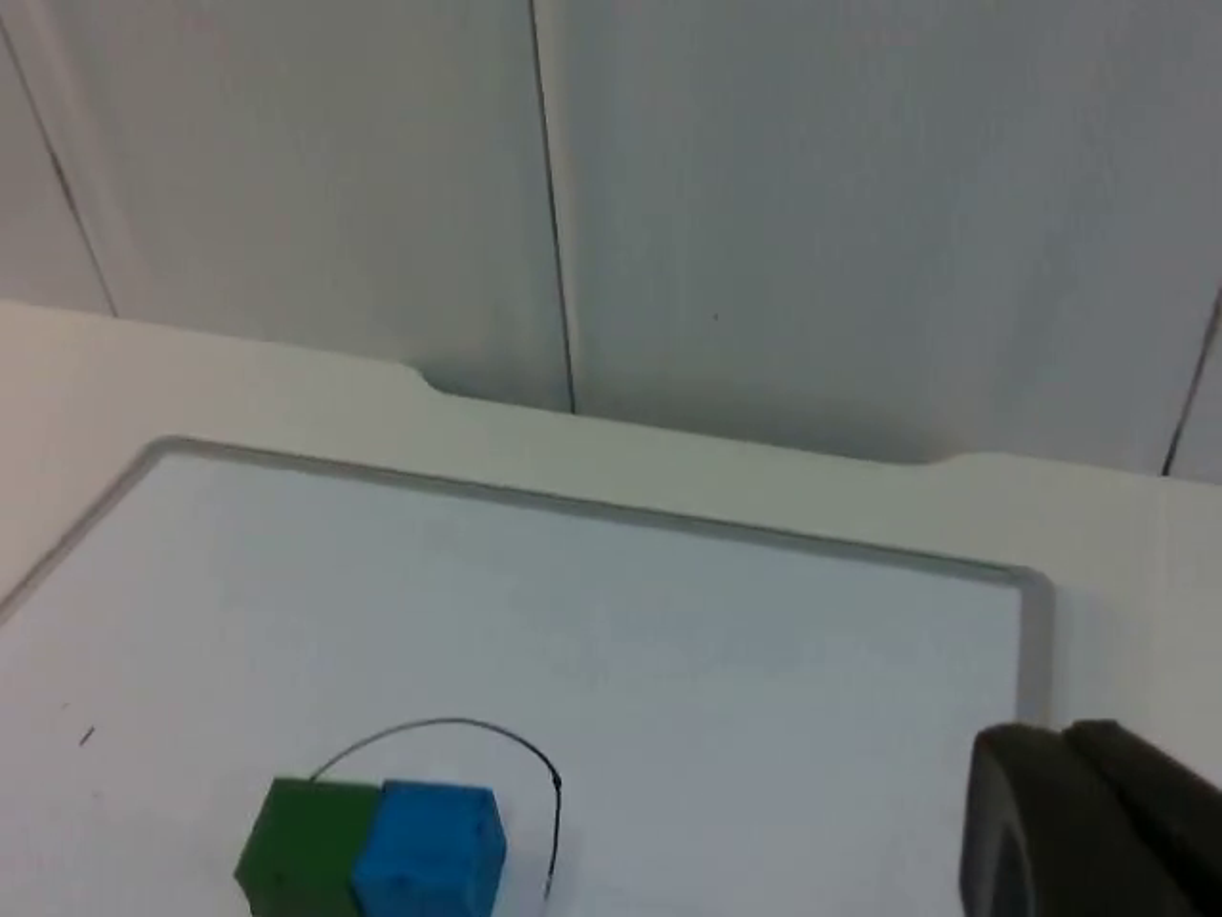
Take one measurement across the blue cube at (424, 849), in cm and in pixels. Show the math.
Real size ≈ 6.4 cm
Endpoints: (365, 849), (505, 849)
Size in the image = 505 - 365 = 140 px
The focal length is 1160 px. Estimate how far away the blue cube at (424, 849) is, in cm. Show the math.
Depth = focal length × real size / size in the image = 1160 × 6.4 / 140 = 53.0 cm
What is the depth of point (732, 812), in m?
0.553
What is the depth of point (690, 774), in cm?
57.1
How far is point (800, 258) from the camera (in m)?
0.711
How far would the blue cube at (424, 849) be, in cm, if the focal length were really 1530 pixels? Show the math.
Depth = focal length × real size / size in the image = 1530 × 6.4 / 140 = 69.9 cm
